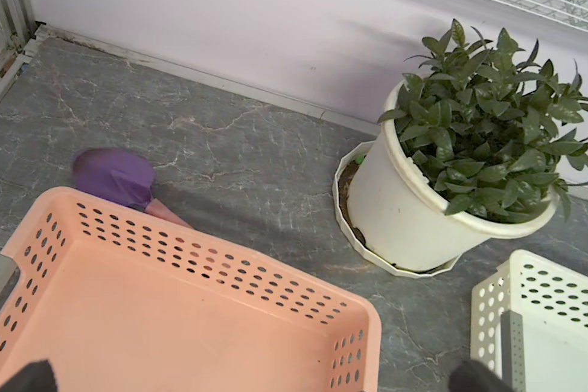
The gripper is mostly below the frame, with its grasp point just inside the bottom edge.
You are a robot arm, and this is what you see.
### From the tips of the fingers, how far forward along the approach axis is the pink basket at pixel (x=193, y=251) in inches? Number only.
8.9

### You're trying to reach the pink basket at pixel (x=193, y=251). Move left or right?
left

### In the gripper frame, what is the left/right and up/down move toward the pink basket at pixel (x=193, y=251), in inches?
1.8 left, 5.8 down

